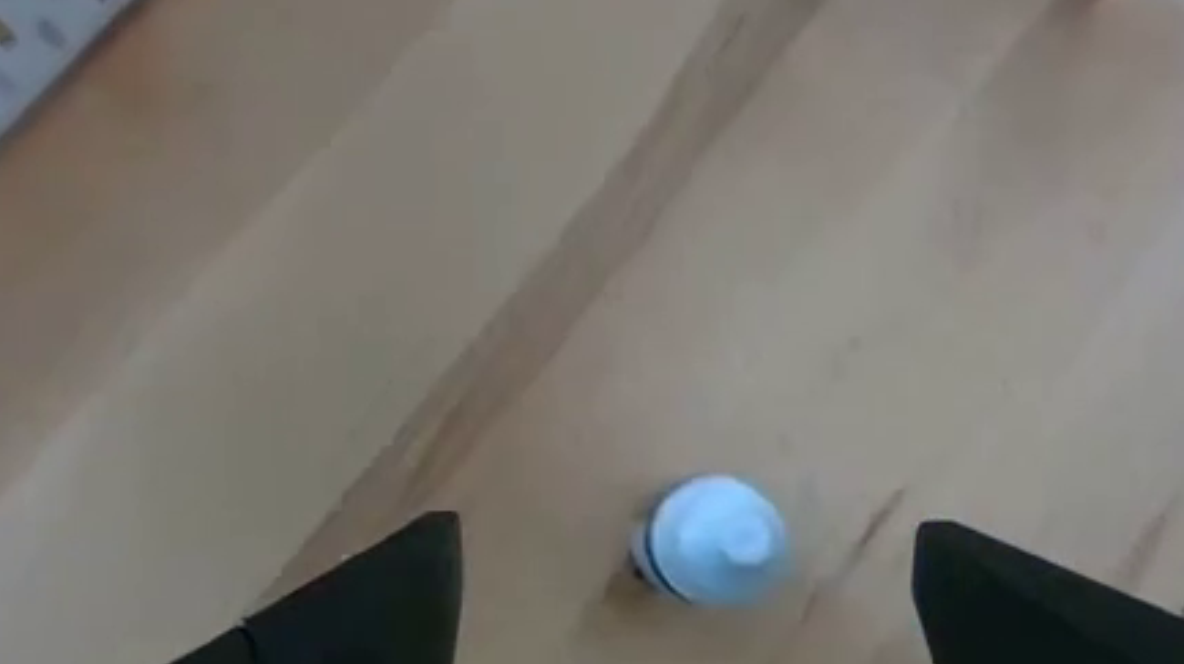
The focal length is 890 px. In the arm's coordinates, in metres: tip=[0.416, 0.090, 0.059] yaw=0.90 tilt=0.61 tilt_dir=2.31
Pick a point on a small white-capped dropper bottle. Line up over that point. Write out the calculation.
Small white-capped dropper bottle: at (712, 547)
Going straight down, the gripper lands at: (690, 554)
Error right in the picture ≈ 0.003 m
Error up in the picture ≈ 0.001 m
Picture right, in the arm's axes = (cos(yaw), sin(yaw)) = (cos(0.90), sin(0.90)) = (0.622, 0.783)
Picture up, in the arm's axes = (-sin(yaw), cos(yaw)) = (-0.783, 0.622)
Move = error right × picture right + error up × picture up = 0.003 × (0.622, 0.783) + 0.001 × (-0.783, 0.622) = (0.001, 0.003) m
Goal = tip + move = (0.416, 0.090) + (0.001, 0.003) = (0.417, 0.093) m
Length of the move = √(0.001² + 0.003²) = 0.003 m
Lined up already (within 0.02 m)? 0.003 < 0.02, so yes
